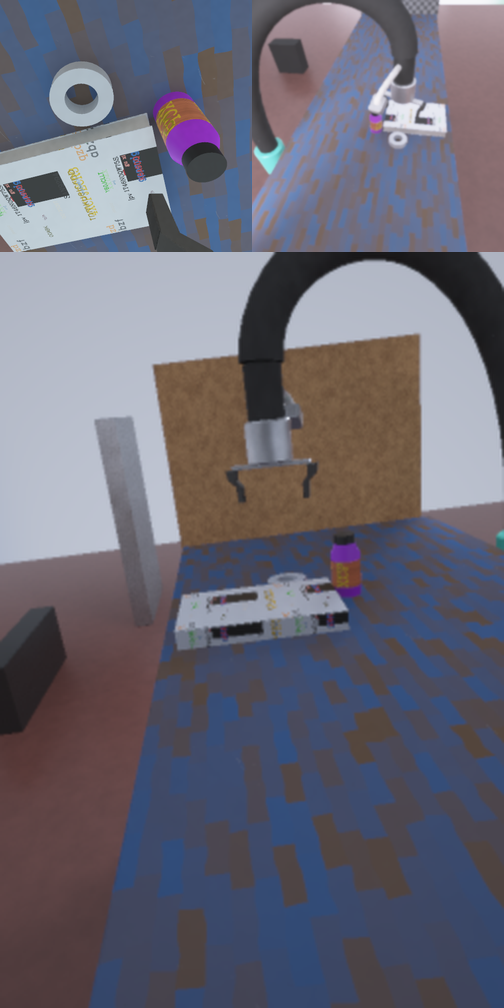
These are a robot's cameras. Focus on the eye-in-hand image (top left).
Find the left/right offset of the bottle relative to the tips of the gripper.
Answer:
Right: 9 cm.
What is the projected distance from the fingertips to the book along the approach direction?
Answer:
12 cm.
